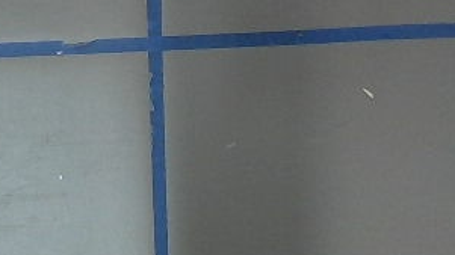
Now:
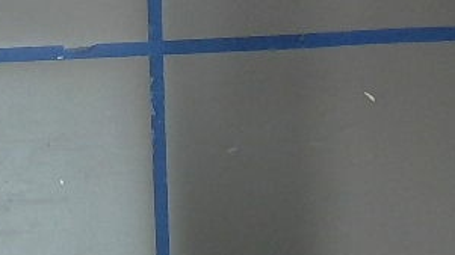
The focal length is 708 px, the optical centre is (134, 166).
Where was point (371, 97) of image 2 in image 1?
[369, 94]
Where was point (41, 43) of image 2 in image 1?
[41, 38]
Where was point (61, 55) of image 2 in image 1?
[60, 50]
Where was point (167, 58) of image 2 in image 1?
[166, 54]
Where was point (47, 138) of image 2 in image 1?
[46, 133]
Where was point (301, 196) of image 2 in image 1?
[299, 193]
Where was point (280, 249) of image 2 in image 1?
[278, 245]
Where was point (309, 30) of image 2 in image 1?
[308, 27]
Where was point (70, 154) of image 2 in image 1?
[69, 150]
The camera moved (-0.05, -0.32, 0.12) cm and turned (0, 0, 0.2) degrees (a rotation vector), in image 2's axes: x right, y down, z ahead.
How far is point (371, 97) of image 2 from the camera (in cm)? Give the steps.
Same point in image 1: (369, 94)
Lens distortion: small
Corrected for the turn = (369, 94) rotated by (0, 0, -0.2) degrees = (369, 93)
Parallax in y = 93 - 97 = -4 px, too small to triangulate
Estimated depth ≈ 49.0 cm
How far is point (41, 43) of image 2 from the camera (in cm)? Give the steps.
Same point in image 1: (41, 38)
Lens distortion: small
Corrected for the turn = (41, 38) rotated by (0, 0, -0.2) degrees = (41, 38)
Parallax in y = 38 - 43 = -5 px, too small to triangulate
Estimated depth ≈ 48.7 cm
